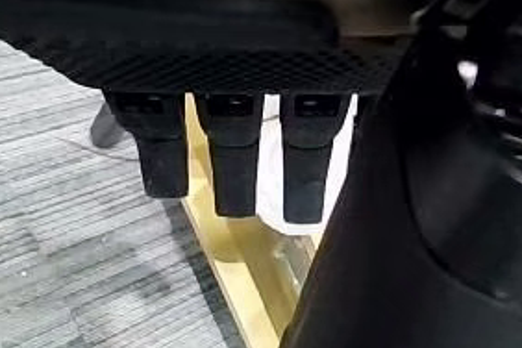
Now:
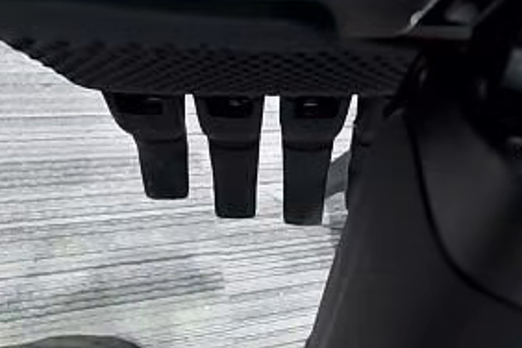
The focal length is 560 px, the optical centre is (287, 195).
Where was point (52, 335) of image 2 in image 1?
out of view
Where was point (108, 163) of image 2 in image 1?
out of view
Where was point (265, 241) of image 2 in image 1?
[67, 192]
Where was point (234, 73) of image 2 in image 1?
on the gripper
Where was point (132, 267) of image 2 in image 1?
out of view
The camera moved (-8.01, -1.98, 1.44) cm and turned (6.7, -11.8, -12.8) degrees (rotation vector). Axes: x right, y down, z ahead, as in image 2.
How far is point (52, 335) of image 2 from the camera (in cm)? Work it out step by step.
Same point in image 1: out of view, so can't triangulate
Depth ≈ 49.8 cm
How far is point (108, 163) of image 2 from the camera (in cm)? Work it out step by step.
Same point in image 1: out of view, so can't triangulate
Depth ≈ 53.1 cm
